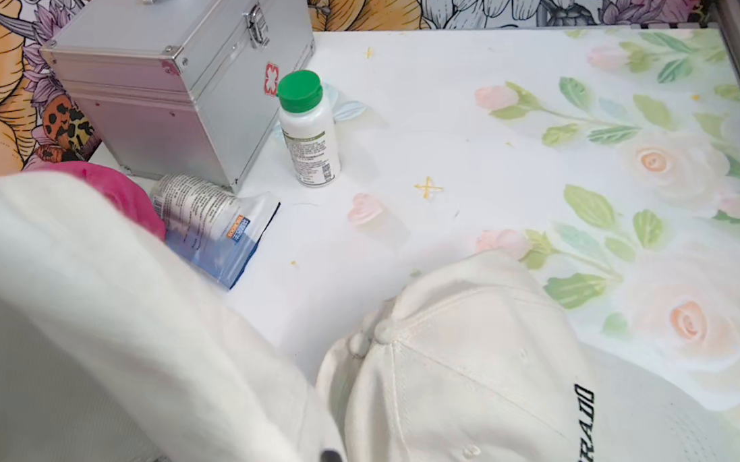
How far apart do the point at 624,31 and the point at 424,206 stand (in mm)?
331

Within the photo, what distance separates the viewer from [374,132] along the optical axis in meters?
0.510

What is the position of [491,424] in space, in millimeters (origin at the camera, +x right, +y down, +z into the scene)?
(60, 93, 244)

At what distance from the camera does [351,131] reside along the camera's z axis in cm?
51.3

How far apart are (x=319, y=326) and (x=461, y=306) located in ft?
0.494

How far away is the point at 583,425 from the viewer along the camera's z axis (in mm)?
272

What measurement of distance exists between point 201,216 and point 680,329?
403 mm

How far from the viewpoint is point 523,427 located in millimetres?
247

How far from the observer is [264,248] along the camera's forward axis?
1.430 ft

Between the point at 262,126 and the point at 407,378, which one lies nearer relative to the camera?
the point at 407,378

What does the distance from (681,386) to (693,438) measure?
0.033 meters

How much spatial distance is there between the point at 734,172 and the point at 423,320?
1.135 feet

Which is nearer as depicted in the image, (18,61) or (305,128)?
(305,128)

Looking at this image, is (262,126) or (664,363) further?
(262,126)

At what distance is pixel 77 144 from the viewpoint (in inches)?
21.12

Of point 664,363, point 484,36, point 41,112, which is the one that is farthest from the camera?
point 484,36

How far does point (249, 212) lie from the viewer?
0.432 m

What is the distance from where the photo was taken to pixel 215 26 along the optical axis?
0.391 m

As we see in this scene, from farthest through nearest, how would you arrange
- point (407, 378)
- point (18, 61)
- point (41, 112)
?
point (41, 112)
point (18, 61)
point (407, 378)

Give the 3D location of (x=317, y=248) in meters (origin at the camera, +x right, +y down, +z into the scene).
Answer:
(-0.053, 0.015, 0.431)

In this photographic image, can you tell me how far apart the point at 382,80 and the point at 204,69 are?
0.238 metres

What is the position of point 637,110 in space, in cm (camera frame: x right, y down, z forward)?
(26.4, -11.4, 49.0)

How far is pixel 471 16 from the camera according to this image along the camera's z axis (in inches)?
25.84
